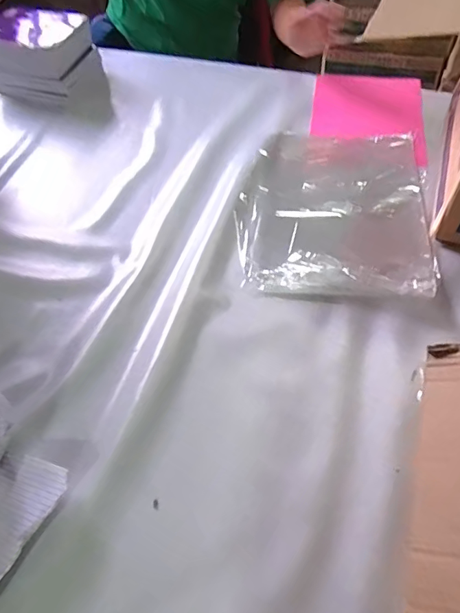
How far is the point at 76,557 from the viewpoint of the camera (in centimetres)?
48.1

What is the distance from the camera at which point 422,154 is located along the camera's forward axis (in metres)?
0.832

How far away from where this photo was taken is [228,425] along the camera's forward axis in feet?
1.831

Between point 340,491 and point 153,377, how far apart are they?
26.4 centimetres

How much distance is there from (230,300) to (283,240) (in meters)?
0.145

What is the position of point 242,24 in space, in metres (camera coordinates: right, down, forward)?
(0.032, -0.743, 1.197)

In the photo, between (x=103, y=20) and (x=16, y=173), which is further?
(x=103, y=20)

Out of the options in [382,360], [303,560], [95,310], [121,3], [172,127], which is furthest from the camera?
[121,3]

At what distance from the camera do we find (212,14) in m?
1.103

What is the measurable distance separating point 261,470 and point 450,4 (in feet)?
2.585

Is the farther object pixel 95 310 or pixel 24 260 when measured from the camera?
pixel 24 260

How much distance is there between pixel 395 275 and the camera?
2.115 ft

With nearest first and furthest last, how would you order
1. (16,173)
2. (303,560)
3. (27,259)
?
1. (303,560)
2. (27,259)
3. (16,173)

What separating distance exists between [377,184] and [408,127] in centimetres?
18.0

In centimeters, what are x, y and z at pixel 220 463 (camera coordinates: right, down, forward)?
(-1.1, 18.3, 53.2)

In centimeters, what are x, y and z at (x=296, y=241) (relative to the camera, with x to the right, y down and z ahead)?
(10.5, -10.3, 72.2)

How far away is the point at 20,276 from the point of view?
73.3cm

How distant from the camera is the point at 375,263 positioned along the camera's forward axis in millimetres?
663

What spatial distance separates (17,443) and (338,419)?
393mm

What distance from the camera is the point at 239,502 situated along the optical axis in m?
0.507

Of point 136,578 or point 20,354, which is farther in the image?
point 20,354

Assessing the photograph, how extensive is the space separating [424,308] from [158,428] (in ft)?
1.252

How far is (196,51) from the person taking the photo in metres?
1.150
